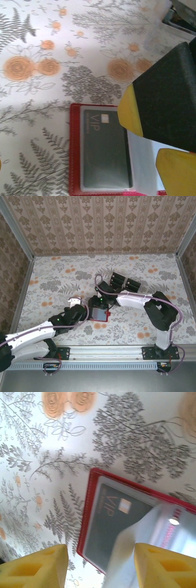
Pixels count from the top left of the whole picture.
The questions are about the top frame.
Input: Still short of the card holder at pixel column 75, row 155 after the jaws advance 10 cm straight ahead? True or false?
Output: false
